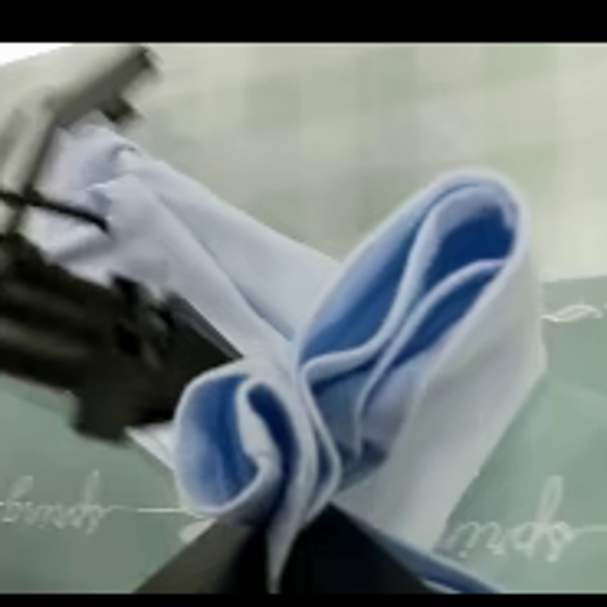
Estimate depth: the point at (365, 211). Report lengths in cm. 47.9 centimeters
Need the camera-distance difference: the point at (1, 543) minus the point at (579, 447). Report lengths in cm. 14.7 centimeters
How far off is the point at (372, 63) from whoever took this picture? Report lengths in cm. 49.5 centimeters
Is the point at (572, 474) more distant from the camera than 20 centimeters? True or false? true
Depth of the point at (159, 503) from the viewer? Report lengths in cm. 51.1 centimeters
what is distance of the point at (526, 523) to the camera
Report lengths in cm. 41.5 centimeters
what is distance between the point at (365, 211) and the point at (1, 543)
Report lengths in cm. 37.1 centimeters
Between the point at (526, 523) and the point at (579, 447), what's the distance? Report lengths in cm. 5.1 centimeters
